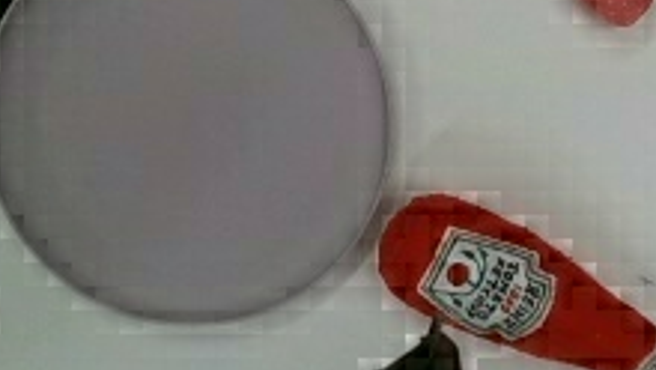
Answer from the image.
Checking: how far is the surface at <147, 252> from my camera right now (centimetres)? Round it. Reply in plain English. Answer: The depth is 53 centimeters.
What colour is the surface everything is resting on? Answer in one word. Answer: White
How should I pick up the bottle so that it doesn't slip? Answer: Grip it firmly across the middle of its body, without squeezing too hard.
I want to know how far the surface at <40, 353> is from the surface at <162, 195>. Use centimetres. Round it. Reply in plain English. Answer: About 12 centimeters apart.
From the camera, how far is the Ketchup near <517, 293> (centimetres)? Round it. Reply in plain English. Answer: Around 50 centimeters.
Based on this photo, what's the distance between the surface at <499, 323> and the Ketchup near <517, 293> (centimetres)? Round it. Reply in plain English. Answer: 2 centimeters or so.
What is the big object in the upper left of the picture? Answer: It is a round, flat grey disc with a thin rim, like a plate or a lid.
